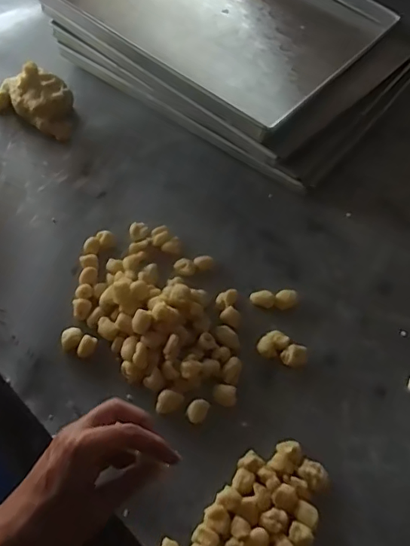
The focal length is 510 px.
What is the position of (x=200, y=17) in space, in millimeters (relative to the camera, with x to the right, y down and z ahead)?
(-5, -424, 794)

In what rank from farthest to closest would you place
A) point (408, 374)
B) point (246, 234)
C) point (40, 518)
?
point (246, 234), point (408, 374), point (40, 518)

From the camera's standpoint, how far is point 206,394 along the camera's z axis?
53.2 cm

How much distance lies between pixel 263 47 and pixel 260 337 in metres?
0.481

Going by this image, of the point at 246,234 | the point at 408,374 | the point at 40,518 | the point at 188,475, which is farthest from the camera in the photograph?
the point at 246,234

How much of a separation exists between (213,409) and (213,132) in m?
0.376

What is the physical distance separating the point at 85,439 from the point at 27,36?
762mm

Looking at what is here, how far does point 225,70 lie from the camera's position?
0.733 m

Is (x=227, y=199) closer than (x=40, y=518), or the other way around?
(x=40, y=518)

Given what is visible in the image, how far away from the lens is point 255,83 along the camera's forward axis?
2.402 ft

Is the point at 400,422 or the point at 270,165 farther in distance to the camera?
the point at 270,165

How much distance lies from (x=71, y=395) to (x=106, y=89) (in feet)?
1.671

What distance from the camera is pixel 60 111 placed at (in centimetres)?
71.6

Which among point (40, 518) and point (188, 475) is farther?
point (188, 475)

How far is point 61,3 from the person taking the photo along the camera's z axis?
0.703m

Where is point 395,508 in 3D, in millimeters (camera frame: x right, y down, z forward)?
(164, 202, 494)

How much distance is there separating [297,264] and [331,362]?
12.4cm

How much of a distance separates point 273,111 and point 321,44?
0.226 metres

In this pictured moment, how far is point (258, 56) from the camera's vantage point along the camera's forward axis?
30.25 inches

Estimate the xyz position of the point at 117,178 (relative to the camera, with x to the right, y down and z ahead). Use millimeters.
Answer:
(-121, -132, 687)

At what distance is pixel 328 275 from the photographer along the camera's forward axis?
2.064 ft

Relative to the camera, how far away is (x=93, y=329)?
1.815 ft

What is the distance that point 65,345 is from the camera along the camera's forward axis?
1.769 ft
